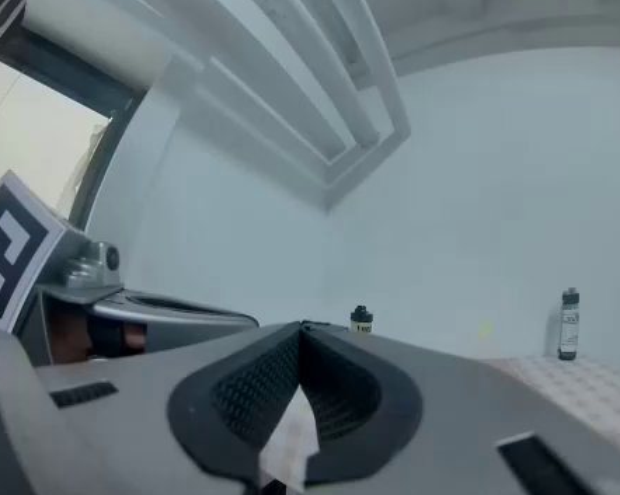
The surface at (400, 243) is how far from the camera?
approximately 99.4 cm
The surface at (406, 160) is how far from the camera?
approximately 104.0 cm
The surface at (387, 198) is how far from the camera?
approximately 106.7 cm
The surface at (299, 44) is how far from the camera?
approximately 59.1 cm
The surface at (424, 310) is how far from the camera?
approximately 87.9 cm
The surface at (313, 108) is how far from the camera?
approximately 97.8 cm
